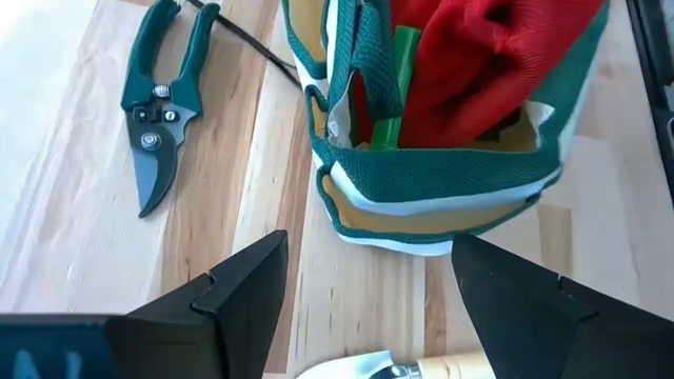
Forward gap along the gripper's pointing direction between gripper tips and the green bag handle at column 373, row 46?
31 mm
Does the extended centerline of the gripper come within 30 mm of the green bag handle at column 373, row 46?
[A] Yes
[B] No
[B]
